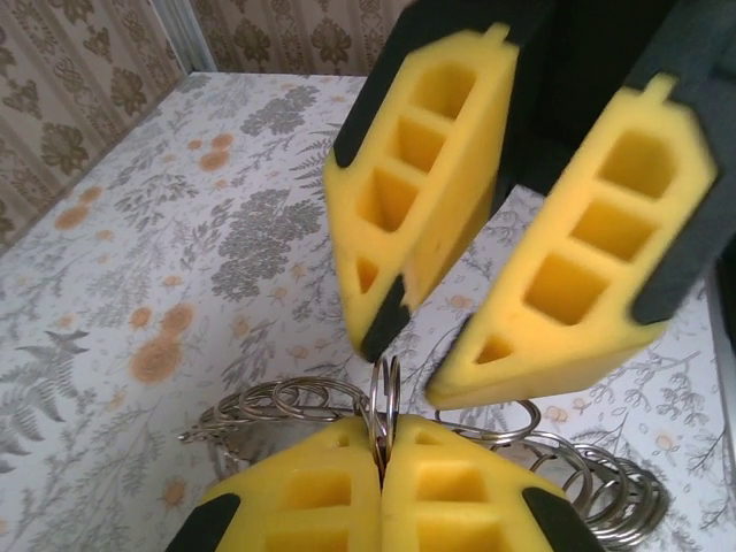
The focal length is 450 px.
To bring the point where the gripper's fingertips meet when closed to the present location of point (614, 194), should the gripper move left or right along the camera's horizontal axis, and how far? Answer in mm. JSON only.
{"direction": "right", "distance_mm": 37}

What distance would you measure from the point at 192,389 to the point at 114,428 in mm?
66

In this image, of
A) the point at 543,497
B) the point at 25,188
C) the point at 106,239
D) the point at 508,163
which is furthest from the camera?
the point at 25,188

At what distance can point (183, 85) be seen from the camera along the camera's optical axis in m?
0.711

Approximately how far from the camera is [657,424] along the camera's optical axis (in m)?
0.301

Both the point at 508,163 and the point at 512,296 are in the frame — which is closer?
the point at 512,296

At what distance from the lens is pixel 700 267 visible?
66mm

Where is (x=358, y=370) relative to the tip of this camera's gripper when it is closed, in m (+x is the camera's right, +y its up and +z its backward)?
(-0.013, -0.041, -0.263)

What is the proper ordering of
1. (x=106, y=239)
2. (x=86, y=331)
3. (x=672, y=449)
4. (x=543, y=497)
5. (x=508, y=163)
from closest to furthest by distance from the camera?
(x=543, y=497) < (x=508, y=163) < (x=672, y=449) < (x=86, y=331) < (x=106, y=239)

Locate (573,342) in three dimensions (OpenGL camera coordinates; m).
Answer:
(0.031, -0.010, -0.070)

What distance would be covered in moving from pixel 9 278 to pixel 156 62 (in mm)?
424

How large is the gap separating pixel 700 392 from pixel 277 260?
363 mm

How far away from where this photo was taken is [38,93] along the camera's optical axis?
1.823 feet

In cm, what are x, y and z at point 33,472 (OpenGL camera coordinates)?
(-25.9, -15.0, -34.0)

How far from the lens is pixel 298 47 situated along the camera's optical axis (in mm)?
712

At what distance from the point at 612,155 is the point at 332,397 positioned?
299mm

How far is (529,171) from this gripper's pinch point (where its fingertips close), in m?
0.088

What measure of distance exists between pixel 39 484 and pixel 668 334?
49.0 centimetres

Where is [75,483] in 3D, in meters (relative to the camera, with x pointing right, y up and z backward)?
(-0.221, -0.154, -0.330)

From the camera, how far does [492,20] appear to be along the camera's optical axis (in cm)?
8.6

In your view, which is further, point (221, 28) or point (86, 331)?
point (221, 28)

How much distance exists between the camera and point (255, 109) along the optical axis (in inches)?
24.84

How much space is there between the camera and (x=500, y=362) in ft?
0.239

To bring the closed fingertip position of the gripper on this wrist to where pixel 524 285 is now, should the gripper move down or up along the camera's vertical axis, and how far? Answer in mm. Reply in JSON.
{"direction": "up", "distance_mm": 33}

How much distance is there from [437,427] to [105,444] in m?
0.358

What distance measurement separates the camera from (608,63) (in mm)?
95

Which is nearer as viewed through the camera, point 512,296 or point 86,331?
point 512,296
